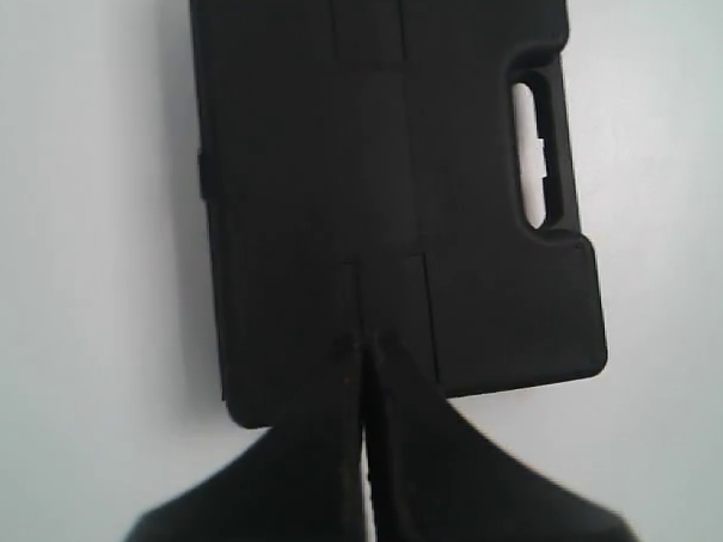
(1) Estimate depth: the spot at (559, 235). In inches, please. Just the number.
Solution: 13.2
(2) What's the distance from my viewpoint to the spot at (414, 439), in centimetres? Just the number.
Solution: 7.8
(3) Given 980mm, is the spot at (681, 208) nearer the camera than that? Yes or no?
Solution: yes
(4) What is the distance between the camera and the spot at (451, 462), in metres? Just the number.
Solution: 0.072
